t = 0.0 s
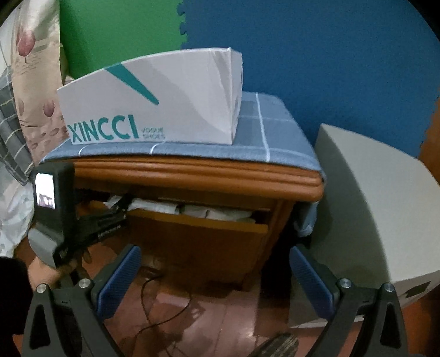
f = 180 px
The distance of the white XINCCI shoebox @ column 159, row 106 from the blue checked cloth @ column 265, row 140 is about 135 mm.
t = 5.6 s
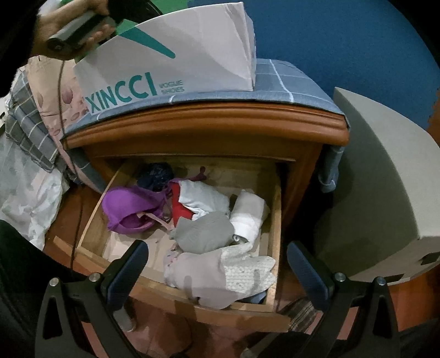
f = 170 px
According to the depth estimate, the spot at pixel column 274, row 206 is 261 mm from the camera.
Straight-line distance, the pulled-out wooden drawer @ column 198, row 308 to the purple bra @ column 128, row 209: 215 mm.
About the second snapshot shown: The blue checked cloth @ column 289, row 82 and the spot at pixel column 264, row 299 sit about 301 mm from each other.
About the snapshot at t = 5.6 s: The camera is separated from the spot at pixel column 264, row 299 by 179 mm.
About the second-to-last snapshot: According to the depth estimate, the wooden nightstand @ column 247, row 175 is 181 mm from the camera.
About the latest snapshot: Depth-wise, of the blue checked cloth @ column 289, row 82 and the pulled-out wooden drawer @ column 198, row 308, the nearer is the pulled-out wooden drawer.
